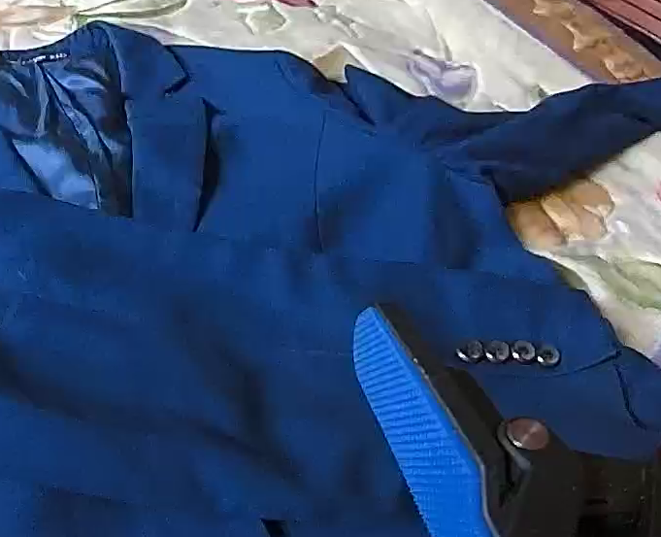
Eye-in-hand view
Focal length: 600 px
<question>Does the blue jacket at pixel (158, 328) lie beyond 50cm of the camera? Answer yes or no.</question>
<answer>no</answer>
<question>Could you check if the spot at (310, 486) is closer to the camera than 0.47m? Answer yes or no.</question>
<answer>yes</answer>
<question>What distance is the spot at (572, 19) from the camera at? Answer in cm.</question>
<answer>62.7cm</answer>
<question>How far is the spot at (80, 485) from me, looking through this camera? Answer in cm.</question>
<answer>18.1cm</answer>
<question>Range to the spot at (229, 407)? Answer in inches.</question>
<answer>8.7in</answer>
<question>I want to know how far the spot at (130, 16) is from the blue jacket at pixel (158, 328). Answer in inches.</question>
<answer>15.7in</answer>
